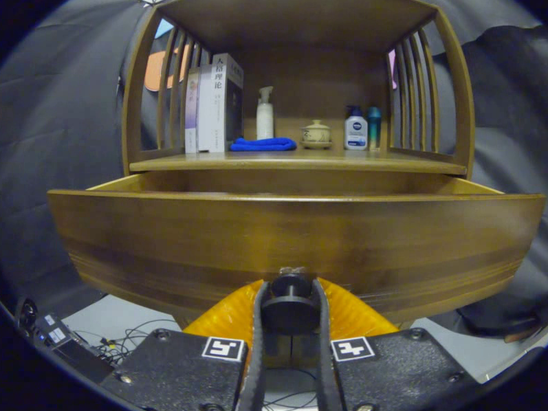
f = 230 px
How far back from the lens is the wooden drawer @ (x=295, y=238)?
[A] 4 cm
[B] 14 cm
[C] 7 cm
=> B
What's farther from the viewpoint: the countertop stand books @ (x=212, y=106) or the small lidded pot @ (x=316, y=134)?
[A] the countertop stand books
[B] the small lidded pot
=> B
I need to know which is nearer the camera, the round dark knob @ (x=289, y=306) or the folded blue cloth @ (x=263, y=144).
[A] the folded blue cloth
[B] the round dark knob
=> B
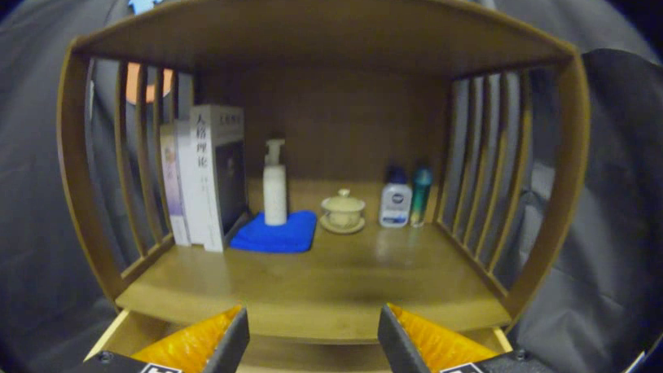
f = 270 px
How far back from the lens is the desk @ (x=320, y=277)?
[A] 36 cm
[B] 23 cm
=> A
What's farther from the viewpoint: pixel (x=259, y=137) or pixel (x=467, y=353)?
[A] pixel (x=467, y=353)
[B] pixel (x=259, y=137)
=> B
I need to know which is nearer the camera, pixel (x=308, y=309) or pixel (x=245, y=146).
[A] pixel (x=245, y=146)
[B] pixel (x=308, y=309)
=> B
